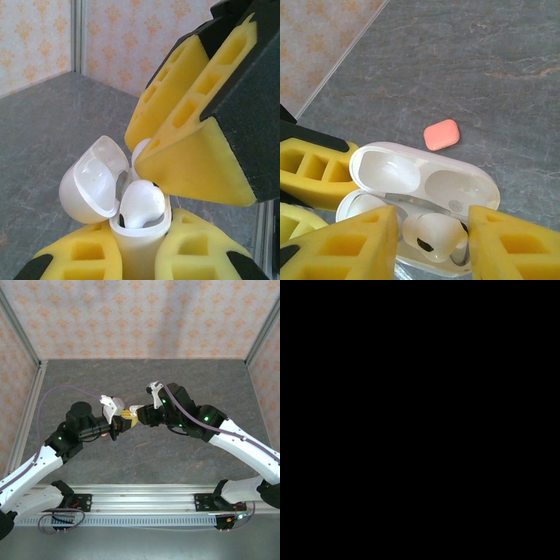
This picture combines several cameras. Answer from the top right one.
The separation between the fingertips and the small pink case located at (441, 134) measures 33.1 centimeters.
